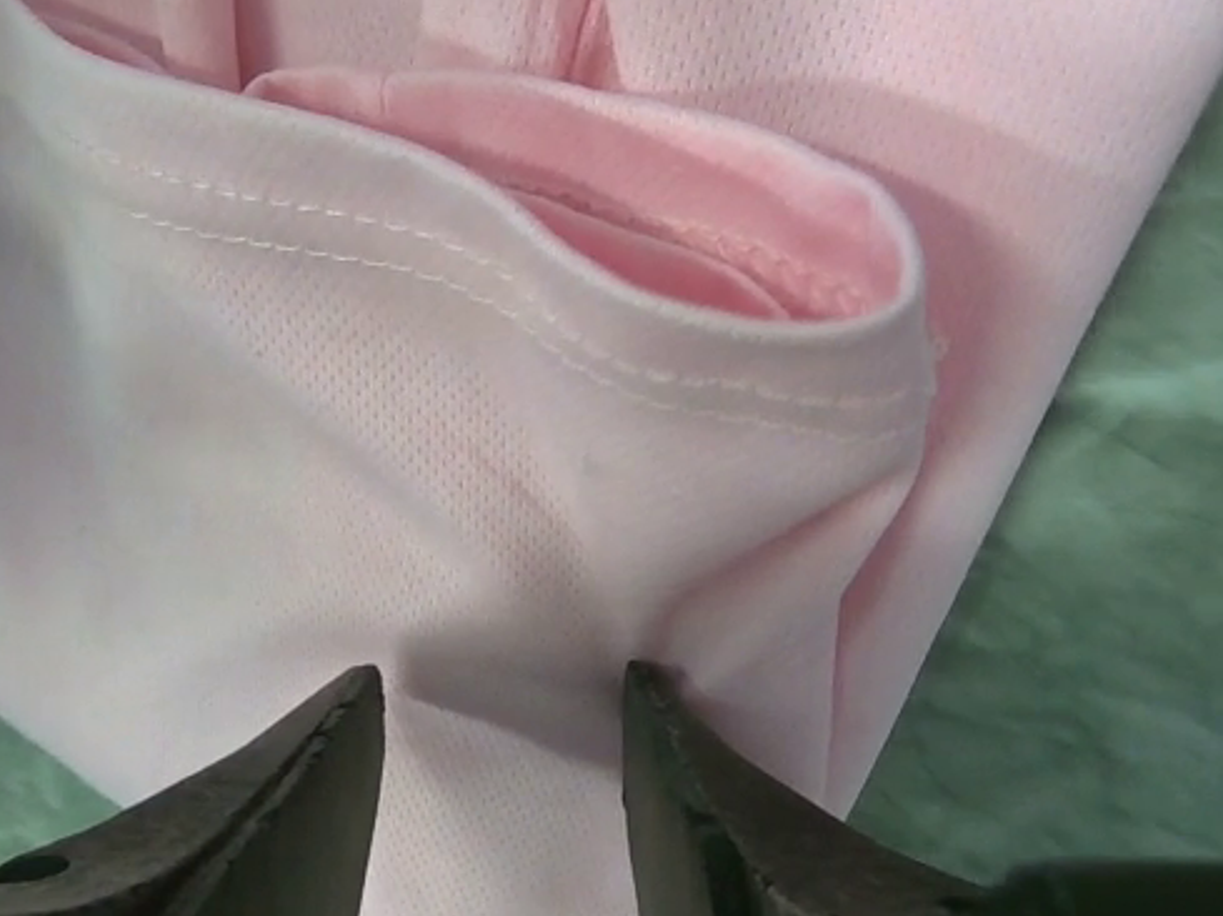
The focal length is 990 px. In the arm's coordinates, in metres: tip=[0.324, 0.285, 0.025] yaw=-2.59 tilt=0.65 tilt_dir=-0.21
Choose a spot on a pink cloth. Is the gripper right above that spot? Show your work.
Pink cloth: at (478, 356)
Spot straight below the gripper: (502, 690)
Error right in the picture: about -0.002 m
Error up in the picture: about 0.050 m
Picture right, in the arm's axes = (cos(yaw), sin(yaw)) = (cos(-2.59), sin(-2.59)) = (-0.852, -0.524)
Picture up, in the arm's axes = (-sin(yaw), cos(yaw)) = (0.524, -0.852)
Move = error right * picture right + error up * picture up = -0.002 * (-0.852, -0.524) + 0.050 * (0.524, -0.852) = (0.028, -0.042) m
New position = tip + move = (0.324, 0.285) + (0.028, -0.042) = (0.352, 0.243) m
Distance to move = sqrt(0.028^2 + (-0.042)^2) = 0.050 m
Lined up (within 0.02 m)? 0.050 >= 0.02, so no
